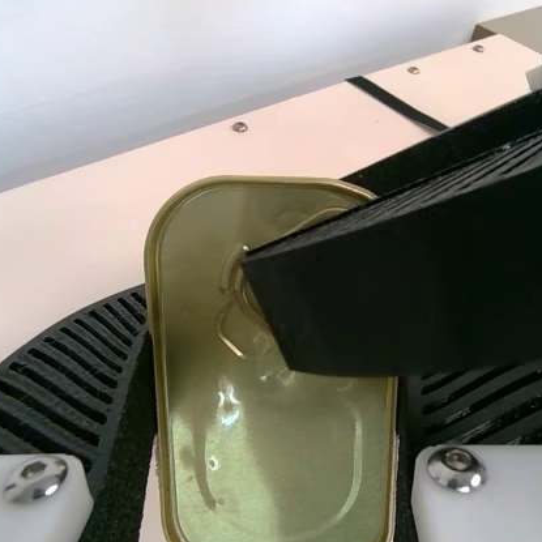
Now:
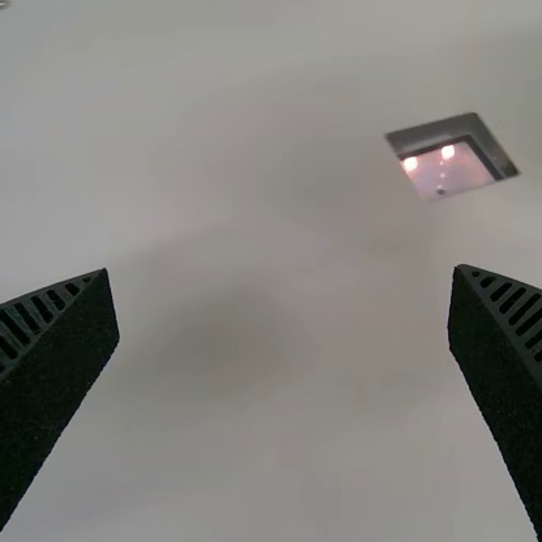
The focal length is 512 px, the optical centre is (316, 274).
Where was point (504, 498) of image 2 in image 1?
out of view
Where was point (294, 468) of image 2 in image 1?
out of view
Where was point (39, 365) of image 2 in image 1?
on the gripper
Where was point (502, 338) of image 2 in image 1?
on the gripper
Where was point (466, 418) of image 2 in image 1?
out of view
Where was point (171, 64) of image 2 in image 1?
out of view
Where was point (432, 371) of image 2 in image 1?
out of view
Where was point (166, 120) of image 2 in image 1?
out of view
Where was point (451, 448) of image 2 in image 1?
out of view
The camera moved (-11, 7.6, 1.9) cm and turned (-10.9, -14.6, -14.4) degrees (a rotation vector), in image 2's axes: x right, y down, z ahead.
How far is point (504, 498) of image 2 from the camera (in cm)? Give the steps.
Same point in image 1: out of view, so can't triangulate
Depth by eye ≈ 19.9 cm
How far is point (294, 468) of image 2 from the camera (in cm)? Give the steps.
Same point in image 1: out of view, so can't triangulate
Depth by eye ≈ 19.9 cm
